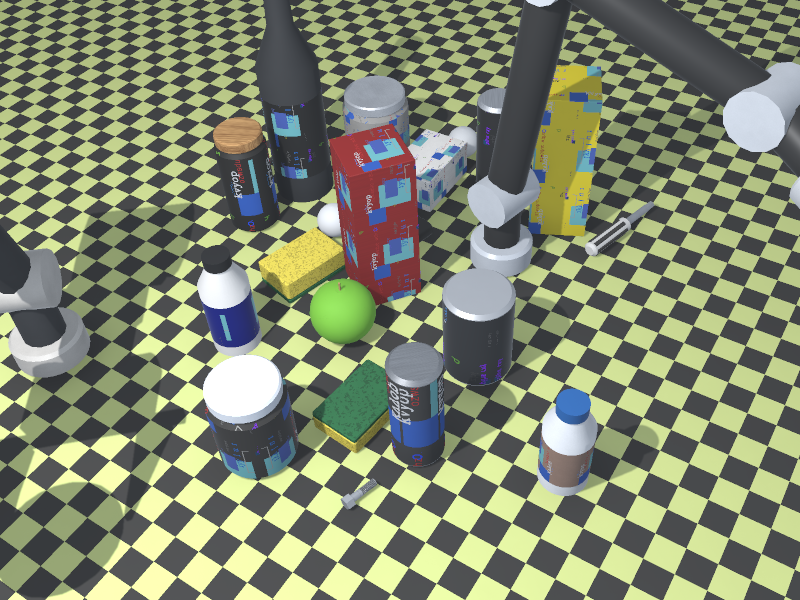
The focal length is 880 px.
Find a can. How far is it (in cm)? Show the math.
Location: (416, 403)
Endpoints: (388, 404), (443, 403)
Apparent size = sqrt((443 - 388)**2 + (404 - 403)**2) = 55 px
Physical size ~ 5.1 cm
Distance = focal length * physical size / apparent size = 880 * 5.1 / 55 = 81.6 cm
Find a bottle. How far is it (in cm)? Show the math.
Location: (567, 444)
Endpoints: (541, 437), (593, 446)
Apparent size = sqrt((593 - 541)**2 + (446 - 437)**2) = 53 px
Physical size ~ 4.6 cm
Distance = focal length * physical size / apparent size = 880 * 4.6 / 53 = 76.4 cm
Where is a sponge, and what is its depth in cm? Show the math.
Location: (302, 265)
Endpoints: (269, 285), (337, 243)
Apparent size = sqrt((337 - 269)**2 + (285 - 243)**2) = 80 px
Physical size ~ 9.5 cm
Distance = focal length * physical size / apparent size = 880 * 9.5 / 80 = 104.5 cm
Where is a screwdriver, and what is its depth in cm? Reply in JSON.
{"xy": [614, 231], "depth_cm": 106.6}
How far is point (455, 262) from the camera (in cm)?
106.9
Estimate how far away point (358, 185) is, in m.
0.893
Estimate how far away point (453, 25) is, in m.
1.467
